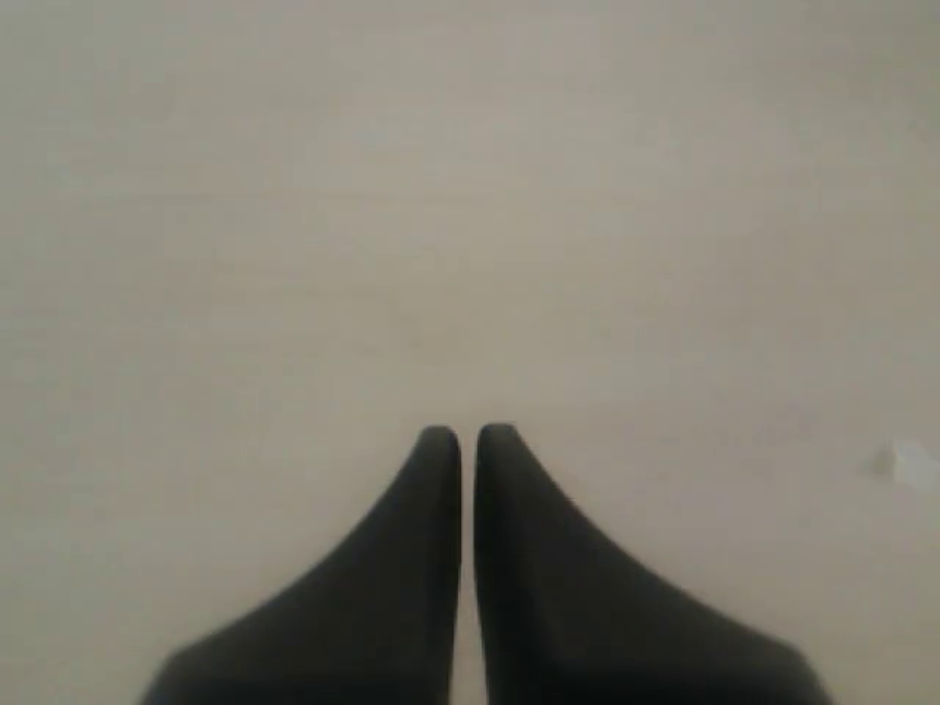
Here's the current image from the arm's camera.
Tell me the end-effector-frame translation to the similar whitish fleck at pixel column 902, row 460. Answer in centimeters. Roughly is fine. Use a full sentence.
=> It's 18 centimetres right, 9 centimetres down and 16 centimetres forward in the gripper's frame.
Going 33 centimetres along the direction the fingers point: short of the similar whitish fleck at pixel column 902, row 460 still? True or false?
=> False
